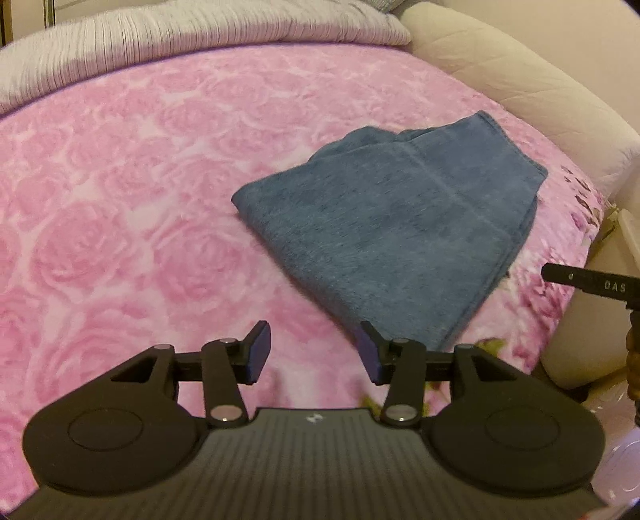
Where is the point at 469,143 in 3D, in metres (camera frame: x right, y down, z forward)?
(0.235, -0.170, 0.386)

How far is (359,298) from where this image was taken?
0.21 m

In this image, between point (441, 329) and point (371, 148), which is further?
point (371, 148)

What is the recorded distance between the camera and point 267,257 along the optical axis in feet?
0.82

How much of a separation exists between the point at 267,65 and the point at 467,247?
59.1 cm

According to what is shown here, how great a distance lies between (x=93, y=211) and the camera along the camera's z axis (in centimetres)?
25.2

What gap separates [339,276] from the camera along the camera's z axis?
0.22 m

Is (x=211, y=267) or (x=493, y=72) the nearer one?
(x=211, y=267)

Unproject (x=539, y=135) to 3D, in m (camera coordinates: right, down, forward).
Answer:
(0.703, -0.373, 0.673)

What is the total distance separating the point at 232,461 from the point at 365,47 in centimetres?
114.7

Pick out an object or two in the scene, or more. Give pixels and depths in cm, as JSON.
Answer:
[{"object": "cream padded headboard", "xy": [519, 92], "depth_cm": 69.8}, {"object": "pink rose-patterned bedspread", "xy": [120, 208], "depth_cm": 26.1}, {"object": "grey striped quilt", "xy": [200, 40], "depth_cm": 58.6}, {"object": "blue garment", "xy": [395, 224], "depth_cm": 27.7}]

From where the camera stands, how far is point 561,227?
37.9 centimetres

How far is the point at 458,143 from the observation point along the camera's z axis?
381 millimetres

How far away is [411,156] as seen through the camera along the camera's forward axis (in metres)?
0.33

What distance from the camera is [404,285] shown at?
226mm

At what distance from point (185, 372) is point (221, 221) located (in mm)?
200

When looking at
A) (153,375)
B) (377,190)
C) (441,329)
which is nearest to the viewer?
(153,375)

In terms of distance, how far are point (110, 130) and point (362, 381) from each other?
0.47 m
